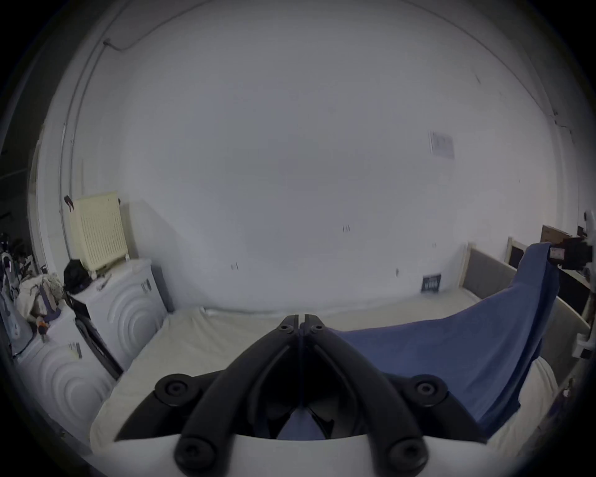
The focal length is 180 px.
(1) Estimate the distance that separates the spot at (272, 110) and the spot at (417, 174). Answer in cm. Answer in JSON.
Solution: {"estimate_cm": 87.1}
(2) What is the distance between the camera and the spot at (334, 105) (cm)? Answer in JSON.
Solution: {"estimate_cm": 74.1}
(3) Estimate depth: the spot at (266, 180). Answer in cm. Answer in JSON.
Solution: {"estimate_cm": 86.1}
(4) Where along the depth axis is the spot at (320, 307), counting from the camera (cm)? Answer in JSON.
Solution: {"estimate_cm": 101.4}
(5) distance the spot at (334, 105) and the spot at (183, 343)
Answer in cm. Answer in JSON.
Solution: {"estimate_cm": 143.7}
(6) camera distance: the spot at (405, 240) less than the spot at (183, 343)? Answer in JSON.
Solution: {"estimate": false}
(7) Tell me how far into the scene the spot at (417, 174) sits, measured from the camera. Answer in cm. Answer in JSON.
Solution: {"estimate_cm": 81.7}
